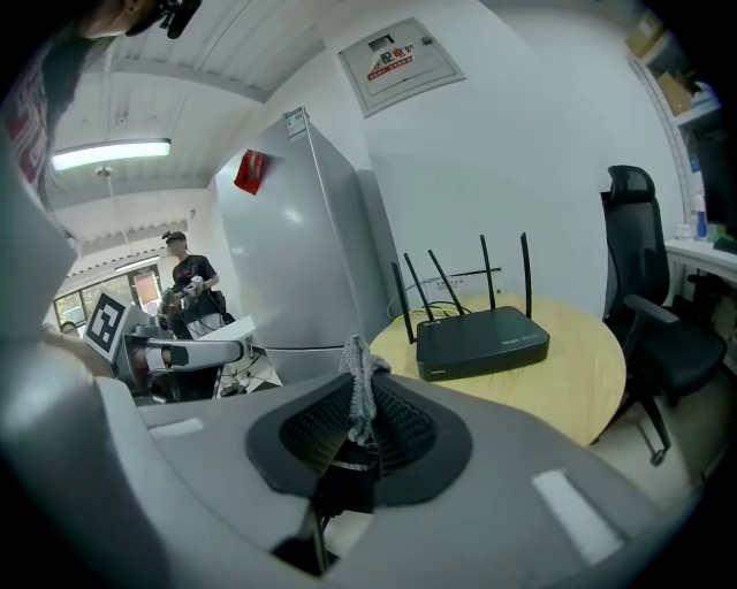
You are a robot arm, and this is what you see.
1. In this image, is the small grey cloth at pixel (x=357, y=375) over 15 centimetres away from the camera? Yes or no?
No
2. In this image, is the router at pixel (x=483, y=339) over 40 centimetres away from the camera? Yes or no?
No
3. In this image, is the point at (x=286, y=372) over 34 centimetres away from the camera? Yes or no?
Yes
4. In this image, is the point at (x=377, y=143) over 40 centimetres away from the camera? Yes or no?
Yes
